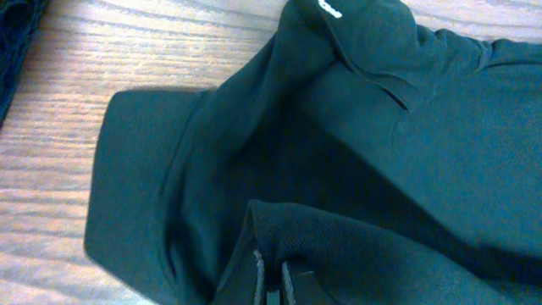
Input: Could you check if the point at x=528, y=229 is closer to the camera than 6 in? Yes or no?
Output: no
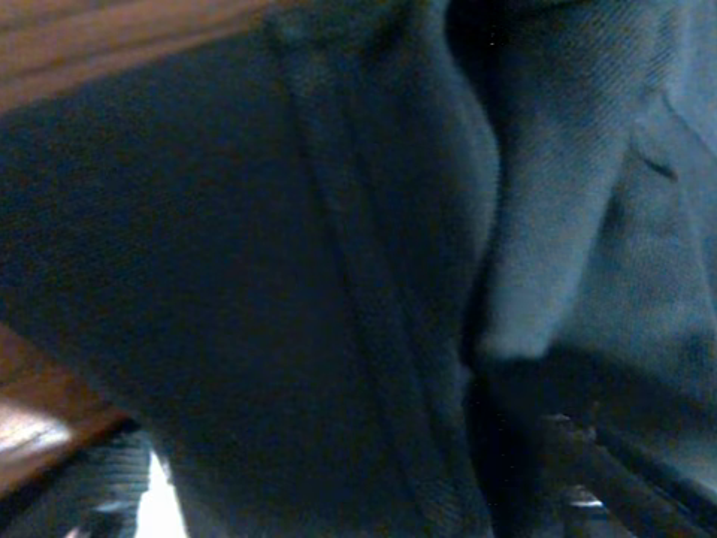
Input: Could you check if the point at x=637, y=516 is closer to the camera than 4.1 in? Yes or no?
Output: yes
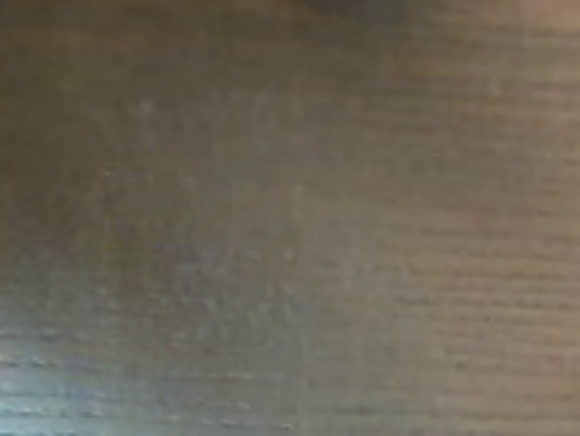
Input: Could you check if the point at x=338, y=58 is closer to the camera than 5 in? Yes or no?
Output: no
